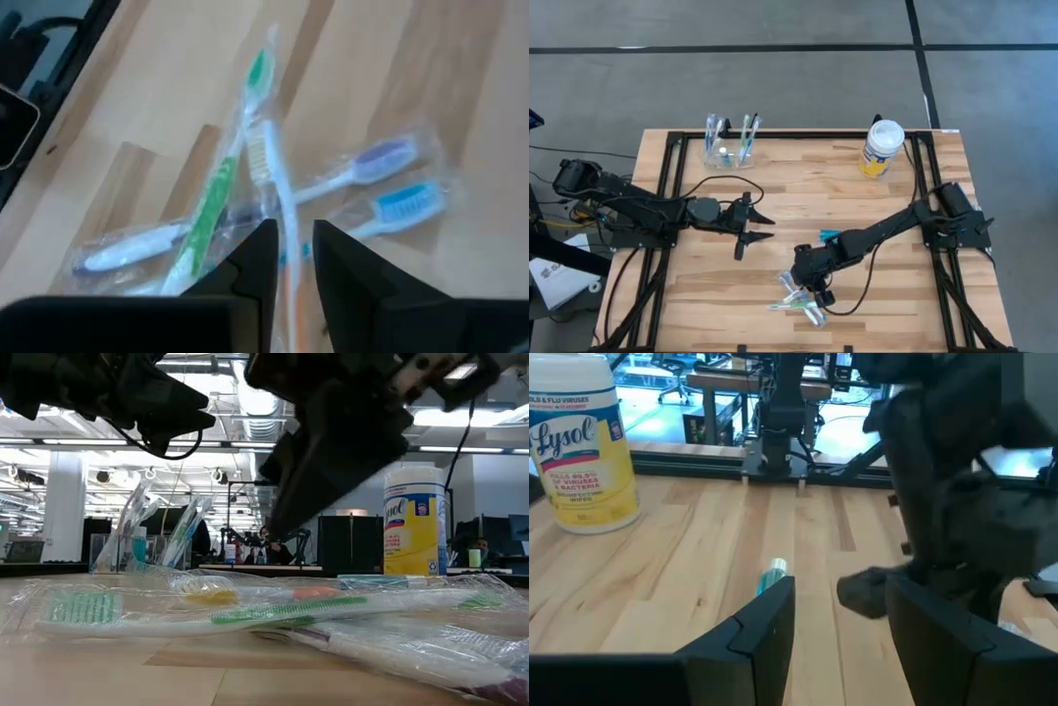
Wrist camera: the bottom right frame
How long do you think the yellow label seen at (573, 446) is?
6 in
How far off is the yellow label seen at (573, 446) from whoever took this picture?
14 in
